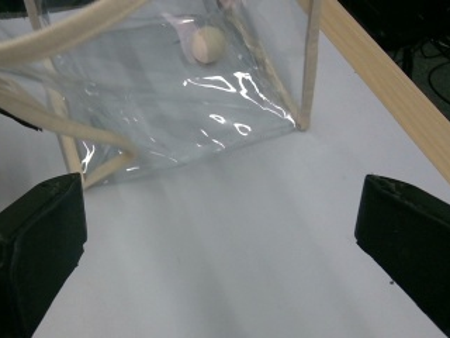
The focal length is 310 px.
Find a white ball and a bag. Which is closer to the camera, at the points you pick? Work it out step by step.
White ball: pixel (208, 42), depth ≈ 38.4 cm
Bag: pixel (163, 80), depth ≈ 34.7 cm
Compare the depths: 34.7 < 38.4
Closer to the camera: bag
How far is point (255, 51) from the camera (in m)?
0.385
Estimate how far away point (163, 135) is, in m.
0.312
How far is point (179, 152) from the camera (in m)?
0.305
